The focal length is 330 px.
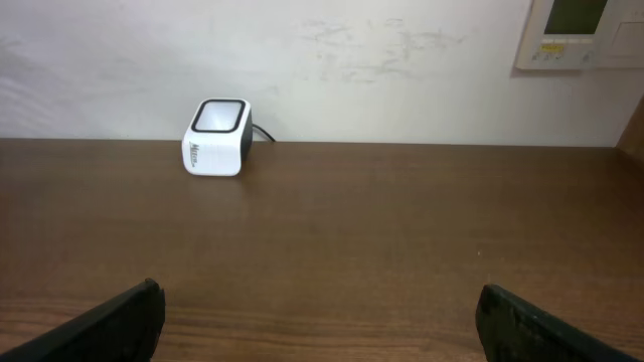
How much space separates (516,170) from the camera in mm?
538

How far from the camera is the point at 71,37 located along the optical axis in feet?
1.817

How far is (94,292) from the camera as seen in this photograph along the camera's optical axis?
30.7cm

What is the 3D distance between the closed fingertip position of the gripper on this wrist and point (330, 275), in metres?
0.244

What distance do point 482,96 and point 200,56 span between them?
506 millimetres

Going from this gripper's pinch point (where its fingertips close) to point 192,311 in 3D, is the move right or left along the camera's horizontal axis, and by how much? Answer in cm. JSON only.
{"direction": "left", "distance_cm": 11.3}

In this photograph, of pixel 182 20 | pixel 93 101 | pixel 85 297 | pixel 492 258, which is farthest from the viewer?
pixel 93 101

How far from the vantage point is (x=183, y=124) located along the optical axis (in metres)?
0.627

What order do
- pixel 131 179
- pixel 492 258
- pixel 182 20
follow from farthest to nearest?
pixel 182 20 → pixel 131 179 → pixel 492 258

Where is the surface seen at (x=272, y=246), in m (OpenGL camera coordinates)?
(-0.053, -0.075, -0.367)

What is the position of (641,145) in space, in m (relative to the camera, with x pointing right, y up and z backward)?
(0.582, 0.062, -0.585)

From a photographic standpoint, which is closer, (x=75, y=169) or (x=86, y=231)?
(x=86, y=231)

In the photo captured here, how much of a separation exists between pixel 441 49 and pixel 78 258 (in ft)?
1.944

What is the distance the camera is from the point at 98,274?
12.92 inches

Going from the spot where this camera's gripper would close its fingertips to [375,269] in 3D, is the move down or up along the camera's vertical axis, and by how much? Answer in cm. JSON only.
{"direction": "down", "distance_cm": 5.8}

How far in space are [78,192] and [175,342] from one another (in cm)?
32.7

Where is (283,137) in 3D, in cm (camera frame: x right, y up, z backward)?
(-7.0, 8.3, -63.5)

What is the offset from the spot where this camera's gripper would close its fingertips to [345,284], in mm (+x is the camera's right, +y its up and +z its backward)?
(26, -67, -225)

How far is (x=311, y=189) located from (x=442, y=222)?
183 mm

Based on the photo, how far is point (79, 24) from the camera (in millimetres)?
544

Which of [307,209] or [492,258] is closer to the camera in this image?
[492,258]

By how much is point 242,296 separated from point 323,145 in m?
0.366

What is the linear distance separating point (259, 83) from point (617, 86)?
638mm

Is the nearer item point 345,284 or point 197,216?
point 345,284

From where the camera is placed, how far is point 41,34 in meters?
0.553

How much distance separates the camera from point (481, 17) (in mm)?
526

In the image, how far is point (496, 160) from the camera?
568mm
